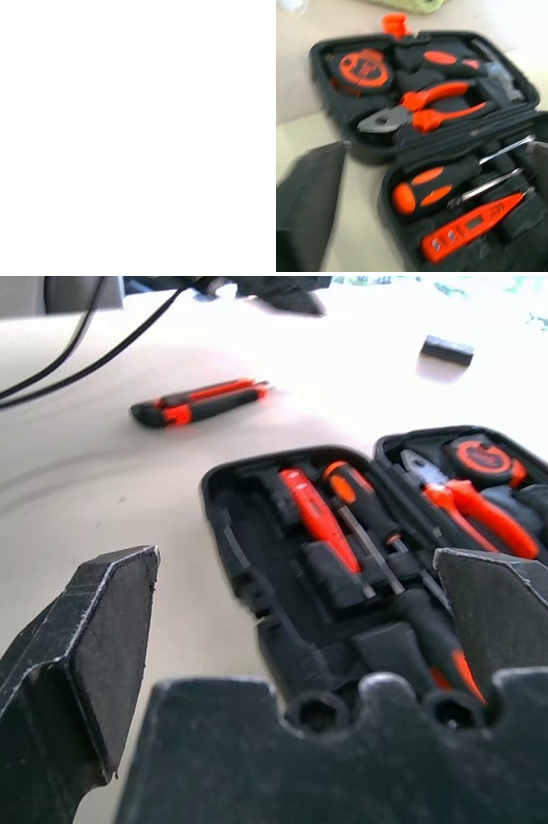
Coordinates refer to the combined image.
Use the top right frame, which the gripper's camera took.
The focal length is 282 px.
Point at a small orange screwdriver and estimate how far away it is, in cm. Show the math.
Position in the image: (473, 226)
Edge pixels: (472, 210), (485, 232)
Apparent size = sqrt((485 - 472)^2 + (232 - 210)^2) = 26 px
Real size: about 1.8 cm
Distance from the camera = focal length * real size / apparent size = 282 * 1.8 / 26 = 19.5 cm
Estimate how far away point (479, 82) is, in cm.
31.7
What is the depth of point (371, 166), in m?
0.227
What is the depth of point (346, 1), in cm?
37.1
